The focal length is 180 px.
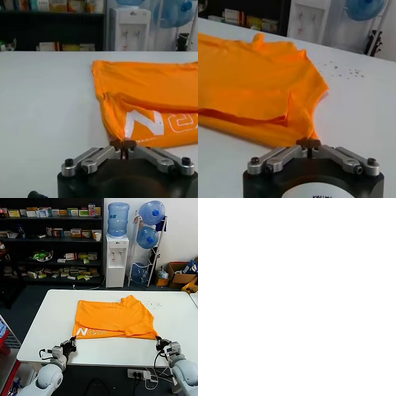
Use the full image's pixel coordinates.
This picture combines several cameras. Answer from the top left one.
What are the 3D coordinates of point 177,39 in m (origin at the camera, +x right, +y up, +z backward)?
(0.856, 0.644, -1.851)

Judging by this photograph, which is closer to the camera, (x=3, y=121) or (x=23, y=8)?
(x=3, y=121)

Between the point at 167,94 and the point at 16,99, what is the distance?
27.8cm

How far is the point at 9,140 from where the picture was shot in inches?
9.36

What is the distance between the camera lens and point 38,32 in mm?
1732

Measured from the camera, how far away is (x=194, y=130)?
23.7cm

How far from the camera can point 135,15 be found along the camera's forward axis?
54.94 inches

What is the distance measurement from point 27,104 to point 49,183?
168 millimetres

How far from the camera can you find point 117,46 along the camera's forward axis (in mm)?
1524

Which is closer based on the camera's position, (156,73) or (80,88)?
(80,88)

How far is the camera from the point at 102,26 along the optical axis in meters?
1.645

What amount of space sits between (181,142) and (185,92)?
14.6cm

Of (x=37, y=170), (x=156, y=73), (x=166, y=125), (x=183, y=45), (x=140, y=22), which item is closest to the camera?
(x=37, y=170)

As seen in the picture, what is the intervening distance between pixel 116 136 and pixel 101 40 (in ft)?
5.422

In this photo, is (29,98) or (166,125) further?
(29,98)

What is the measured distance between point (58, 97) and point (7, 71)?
0.638 feet

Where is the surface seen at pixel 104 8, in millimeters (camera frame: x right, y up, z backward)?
(50, 758, -1480)

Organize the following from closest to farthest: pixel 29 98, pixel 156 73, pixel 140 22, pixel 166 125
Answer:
1. pixel 166 125
2. pixel 29 98
3. pixel 156 73
4. pixel 140 22

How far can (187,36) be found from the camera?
175.5cm

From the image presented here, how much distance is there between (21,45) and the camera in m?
1.774

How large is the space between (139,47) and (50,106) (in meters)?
1.415

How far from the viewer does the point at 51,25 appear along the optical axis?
171.0 centimetres

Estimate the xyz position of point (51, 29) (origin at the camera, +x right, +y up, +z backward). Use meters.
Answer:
(-0.449, 0.663, -1.726)
